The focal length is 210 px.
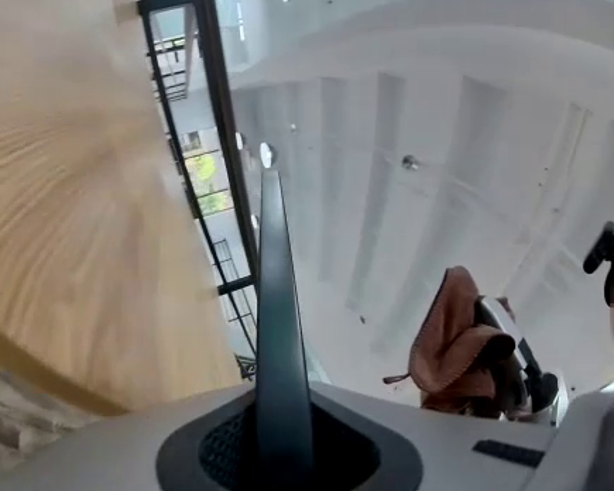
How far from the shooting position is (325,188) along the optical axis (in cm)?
585.9

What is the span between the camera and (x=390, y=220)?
13.578 feet

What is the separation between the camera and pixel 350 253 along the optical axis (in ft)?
18.503

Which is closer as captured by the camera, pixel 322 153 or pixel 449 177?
pixel 449 177

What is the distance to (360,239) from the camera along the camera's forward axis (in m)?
5.171

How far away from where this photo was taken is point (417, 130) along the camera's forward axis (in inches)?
120.24

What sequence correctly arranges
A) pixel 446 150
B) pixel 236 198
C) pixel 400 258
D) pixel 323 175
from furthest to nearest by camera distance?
pixel 323 175 > pixel 400 258 > pixel 446 150 > pixel 236 198

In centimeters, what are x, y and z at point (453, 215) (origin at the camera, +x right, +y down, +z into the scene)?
(211.5, -48.2, 285.6)

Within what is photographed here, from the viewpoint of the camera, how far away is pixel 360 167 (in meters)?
4.521

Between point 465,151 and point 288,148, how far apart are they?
5.423 meters

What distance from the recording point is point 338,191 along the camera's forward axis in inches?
215.93

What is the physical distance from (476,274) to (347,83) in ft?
13.825

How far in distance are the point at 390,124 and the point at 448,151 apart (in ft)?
4.050

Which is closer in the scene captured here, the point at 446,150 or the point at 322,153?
the point at 446,150

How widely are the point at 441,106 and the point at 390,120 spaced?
1.026 meters

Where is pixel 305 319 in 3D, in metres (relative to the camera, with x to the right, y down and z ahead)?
(-0.019, 2.426, 6.739)

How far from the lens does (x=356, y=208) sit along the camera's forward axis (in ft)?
16.442
